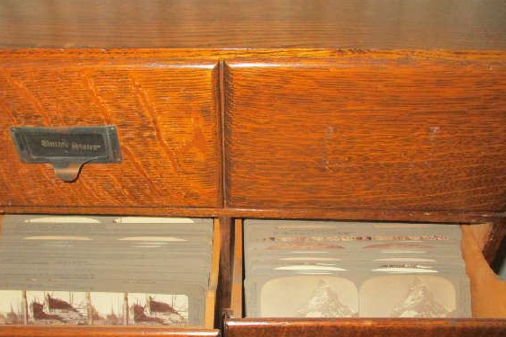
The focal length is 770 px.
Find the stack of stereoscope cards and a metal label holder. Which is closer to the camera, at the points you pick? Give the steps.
Stack of stereoscope cards: pixel (98, 270), depth: about 63.3 cm
Metal label holder: pixel (67, 147), depth: about 55.1 cm
Comparison: 55.1 < 63.3
Closer: metal label holder
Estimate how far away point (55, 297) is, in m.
0.633
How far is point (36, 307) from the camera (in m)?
0.636
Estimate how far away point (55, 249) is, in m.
0.647
